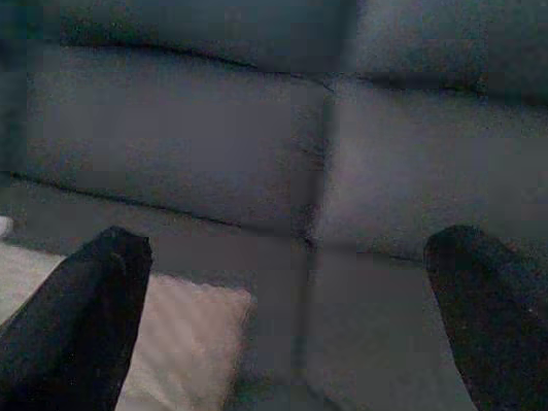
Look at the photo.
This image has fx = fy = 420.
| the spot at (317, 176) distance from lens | 25.8 inches |
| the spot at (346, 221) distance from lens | 25.5 inches |
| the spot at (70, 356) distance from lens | 2.4 inches |
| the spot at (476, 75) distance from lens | 24.1 inches |
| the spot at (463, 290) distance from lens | 3.4 inches |
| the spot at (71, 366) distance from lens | 2.4 inches |
